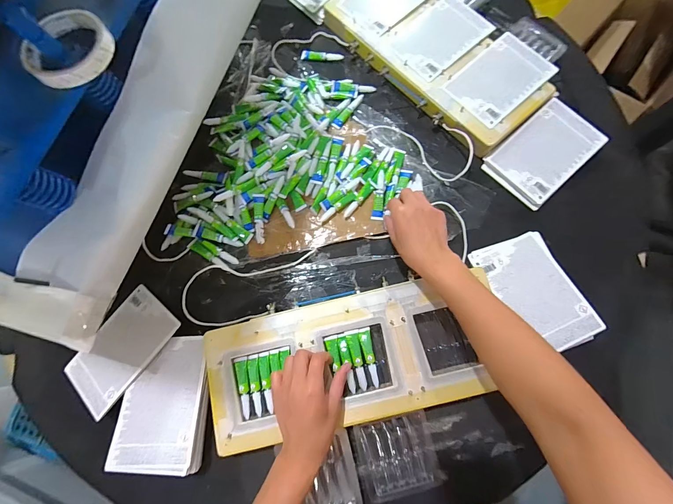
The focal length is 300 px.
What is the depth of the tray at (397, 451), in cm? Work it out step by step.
Edge pixels: (385, 419), (408, 495)
Physical size ≈ 11.2 cm
Size in pixels = √((408 - 385)² + (495 - 419)²) = 79 px
Depth = focal length × physical size / size in pixels = 300 × 11.2 / 79 = 42.5 cm
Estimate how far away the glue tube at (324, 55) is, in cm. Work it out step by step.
Edge pixels: (300, 54), (344, 58)
Physical size ≈ 8.6 cm
Size in pixels = √((344 - 300)² + (58 - 54)²) = 44 px
Depth = focal length × physical size / size in pixels = 300 × 8.6 / 44 = 58.6 cm
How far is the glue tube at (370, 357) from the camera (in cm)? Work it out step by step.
Edge pixels: (363, 328), (375, 387)
Physical size ≈ 8.7 cm
Size in pixels = √((375 - 363)² + (387 - 328)²) = 60 px
Depth = focal length × physical size / size in pixels = 300 × 8.7 / 60 = 43.5 cm
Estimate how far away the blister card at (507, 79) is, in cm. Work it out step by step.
Edge pixels: (464, 109), (533, 49)
Physical size ≈ 15.8 cm
Size in pixels = √((533 - 464)² + (109 - 49)²) = 91 px
Depth = focal length × physical size / size in pixels = 300 × 15.8 / 91 = 52.1 cm
